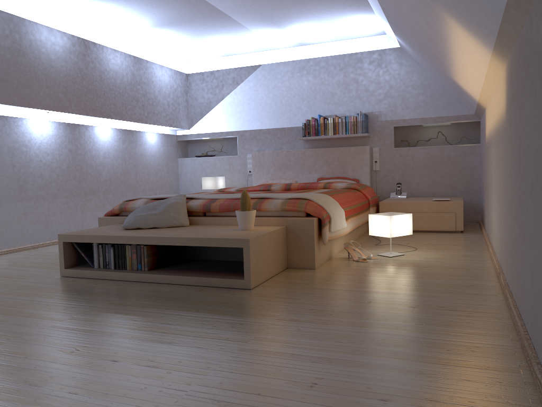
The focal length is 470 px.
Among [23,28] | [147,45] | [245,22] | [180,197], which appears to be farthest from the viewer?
[147,45]

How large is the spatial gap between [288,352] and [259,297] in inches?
32.8

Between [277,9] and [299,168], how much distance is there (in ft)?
7.07

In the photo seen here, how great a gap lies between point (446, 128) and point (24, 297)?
16.9ft

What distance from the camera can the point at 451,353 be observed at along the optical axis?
1.74m

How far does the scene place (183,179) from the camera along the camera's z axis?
718cm

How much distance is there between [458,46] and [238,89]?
4.02m

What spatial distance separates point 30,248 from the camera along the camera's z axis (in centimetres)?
468

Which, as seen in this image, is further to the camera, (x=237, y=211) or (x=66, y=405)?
(x=237, y=211)

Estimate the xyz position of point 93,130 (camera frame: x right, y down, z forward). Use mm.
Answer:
(-2092, -857, 5529)

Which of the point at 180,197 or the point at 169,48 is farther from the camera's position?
the point at 169,48

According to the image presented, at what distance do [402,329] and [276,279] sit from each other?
46.2 inches

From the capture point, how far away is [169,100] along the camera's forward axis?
6.59 m

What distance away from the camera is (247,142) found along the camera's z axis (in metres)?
6.74

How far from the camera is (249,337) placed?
1.98 metres

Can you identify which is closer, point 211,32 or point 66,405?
point 66,405

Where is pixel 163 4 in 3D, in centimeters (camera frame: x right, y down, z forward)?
(-106, -196, 464)

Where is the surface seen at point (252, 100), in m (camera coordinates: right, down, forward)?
(-0.26, -1.45, 6.67)

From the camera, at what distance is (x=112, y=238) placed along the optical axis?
10.3 feet

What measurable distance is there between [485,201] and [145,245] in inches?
134

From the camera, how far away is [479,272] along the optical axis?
305cm

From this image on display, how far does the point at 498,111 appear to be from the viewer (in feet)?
9.99

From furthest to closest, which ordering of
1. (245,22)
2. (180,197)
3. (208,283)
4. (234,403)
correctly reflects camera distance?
(245,22) > (180,197) > (208,283) > (234,403)
